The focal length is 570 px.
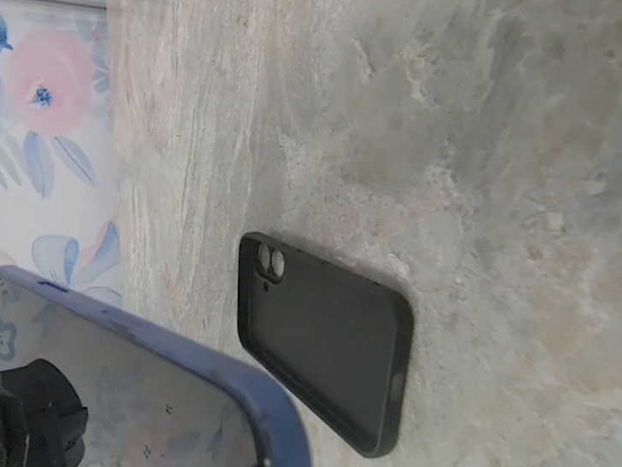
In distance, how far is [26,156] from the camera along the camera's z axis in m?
0.717

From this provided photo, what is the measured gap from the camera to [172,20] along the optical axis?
0.525 metres

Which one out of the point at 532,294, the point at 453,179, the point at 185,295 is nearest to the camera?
the point at 532,294

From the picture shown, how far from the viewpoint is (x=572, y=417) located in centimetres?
19.6

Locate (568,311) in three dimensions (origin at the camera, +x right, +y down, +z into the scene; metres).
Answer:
(0.078, 0.024, 0.197)

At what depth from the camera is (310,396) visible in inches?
12.55

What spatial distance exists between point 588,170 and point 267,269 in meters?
0.212

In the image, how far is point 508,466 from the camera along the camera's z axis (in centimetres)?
21.5

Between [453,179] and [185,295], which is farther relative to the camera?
[185,295]

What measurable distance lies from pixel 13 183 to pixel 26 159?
3.7 centimetres

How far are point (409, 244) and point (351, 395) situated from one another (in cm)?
7.9

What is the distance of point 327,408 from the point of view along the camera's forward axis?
1.001 ft

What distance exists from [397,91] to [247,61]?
0.161 meters

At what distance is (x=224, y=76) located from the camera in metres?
0.425

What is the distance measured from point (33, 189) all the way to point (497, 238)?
2.168ft

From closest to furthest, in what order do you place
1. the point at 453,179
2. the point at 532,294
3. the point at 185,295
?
the point at 532,294 < the point at 453,179 < the point at 185,295

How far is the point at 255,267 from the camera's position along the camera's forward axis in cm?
37.3

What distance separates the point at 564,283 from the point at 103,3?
0.758 m

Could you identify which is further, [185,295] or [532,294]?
[185,295]

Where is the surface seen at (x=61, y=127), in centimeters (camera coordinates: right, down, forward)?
(-34.8, -13.6, 74.9)

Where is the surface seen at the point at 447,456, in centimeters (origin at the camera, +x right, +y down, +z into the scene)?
(5.1, 8.4, 23.8)

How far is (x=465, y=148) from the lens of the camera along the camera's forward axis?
0.763 ft
